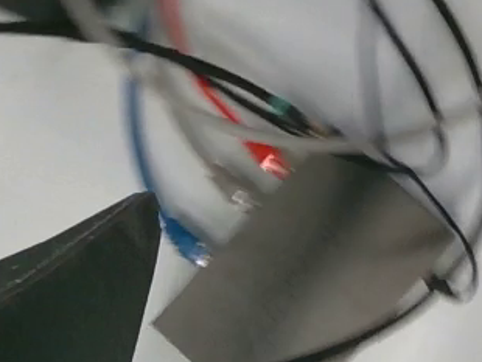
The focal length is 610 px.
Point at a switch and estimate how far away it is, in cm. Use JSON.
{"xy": [313, 286], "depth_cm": 34.7}
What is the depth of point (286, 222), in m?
0.35
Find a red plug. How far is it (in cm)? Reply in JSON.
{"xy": [266, 159], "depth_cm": 36.3}
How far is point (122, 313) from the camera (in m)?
0.12
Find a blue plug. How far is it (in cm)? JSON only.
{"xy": [188, 243], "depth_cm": 36.4}
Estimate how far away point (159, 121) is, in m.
0.38
